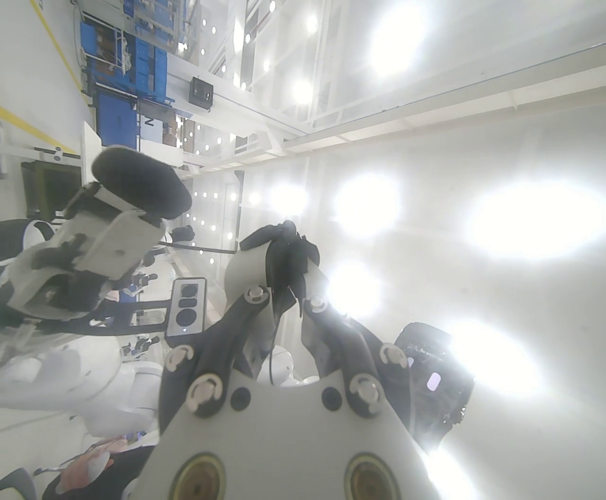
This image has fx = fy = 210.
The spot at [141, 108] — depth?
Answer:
5.07 m
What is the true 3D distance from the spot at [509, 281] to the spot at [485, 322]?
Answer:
0.58 m
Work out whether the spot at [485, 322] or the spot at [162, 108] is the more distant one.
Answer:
the spot at [162, 108]
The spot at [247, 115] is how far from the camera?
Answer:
5.95 m
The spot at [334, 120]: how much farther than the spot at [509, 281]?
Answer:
2.27 m
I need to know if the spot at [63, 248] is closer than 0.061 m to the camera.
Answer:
nope
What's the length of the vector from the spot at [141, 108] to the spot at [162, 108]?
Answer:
0.45 m
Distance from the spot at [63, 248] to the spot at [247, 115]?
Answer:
7.00 m
